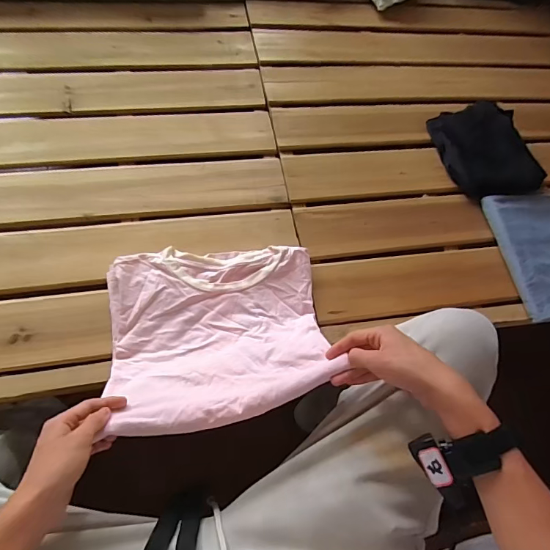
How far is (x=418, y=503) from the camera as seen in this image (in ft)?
1.685

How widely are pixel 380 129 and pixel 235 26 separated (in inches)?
22.35

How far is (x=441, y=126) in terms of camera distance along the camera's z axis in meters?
1.011

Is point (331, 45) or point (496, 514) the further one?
point (331, 45)

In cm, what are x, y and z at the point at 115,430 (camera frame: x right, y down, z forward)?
(-20.0, 19.5, 51.4)

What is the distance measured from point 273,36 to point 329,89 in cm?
27.0

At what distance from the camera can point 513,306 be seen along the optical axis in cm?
82.6

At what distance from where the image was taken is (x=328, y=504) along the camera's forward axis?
496 mm

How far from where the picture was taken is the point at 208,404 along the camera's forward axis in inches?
21.36

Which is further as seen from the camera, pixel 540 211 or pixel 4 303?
pixel 540 211

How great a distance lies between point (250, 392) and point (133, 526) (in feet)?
0.695

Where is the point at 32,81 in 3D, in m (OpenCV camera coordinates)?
(-0.605, -0.482, 1.023)

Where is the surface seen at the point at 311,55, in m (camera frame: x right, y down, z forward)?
(0.102, -0.618, 1.153)

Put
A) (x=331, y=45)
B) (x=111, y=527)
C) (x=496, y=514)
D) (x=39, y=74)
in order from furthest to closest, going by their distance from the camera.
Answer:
(x=331, y=45) → (x=39, y=74) → (x=111, y=527) → (x=496, y=514)

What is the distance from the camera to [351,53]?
116.9cm

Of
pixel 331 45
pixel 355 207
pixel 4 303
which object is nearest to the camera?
pixel 4 303

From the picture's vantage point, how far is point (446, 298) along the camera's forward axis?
79.1 centimetres

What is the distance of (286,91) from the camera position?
41.76 inches

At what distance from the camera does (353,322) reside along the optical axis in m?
0.756

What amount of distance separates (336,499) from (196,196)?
2.035ft

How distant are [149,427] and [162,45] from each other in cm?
102.8

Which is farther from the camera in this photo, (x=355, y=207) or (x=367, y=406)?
(x=355, y=207)

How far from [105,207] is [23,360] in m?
0.321
